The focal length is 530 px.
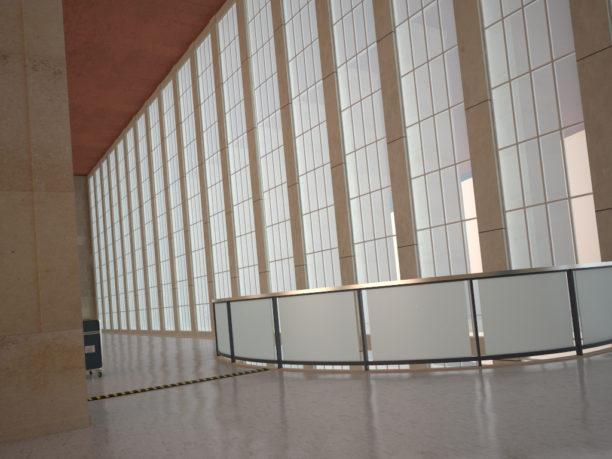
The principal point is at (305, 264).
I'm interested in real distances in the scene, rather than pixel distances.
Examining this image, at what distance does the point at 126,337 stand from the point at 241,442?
96.9ft

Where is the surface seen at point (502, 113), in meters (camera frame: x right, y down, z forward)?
(5.22, -4.01, 14.07)

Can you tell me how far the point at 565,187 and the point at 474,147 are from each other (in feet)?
9.47

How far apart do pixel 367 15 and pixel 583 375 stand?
14737 millimetres

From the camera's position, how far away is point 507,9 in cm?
1379

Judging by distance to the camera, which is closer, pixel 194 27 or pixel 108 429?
pixel 108 429

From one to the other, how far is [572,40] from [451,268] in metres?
6.60

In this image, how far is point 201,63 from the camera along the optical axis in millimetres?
31075

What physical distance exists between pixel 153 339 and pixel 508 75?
22.8 metres

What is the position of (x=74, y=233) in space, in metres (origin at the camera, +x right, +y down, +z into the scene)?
(-3.50, -0.46, 8.00)

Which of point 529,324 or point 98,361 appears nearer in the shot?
point 529,324

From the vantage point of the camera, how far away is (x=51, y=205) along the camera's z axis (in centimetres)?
787

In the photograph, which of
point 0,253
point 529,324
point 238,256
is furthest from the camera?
point 238,256

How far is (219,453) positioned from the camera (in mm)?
5802

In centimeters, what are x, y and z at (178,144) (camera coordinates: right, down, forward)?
(-825, -779, 3436)

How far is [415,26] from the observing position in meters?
16.6

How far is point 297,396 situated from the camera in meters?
8.69

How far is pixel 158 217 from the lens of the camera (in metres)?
39.1

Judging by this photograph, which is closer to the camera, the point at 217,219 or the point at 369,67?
the point at 369,67

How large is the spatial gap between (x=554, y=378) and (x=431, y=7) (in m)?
12.3

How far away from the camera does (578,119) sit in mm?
12338

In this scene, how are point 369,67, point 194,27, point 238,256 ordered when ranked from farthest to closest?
point 194,27
point 238,256
point 369,67

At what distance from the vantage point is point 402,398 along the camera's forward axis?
7.76 m
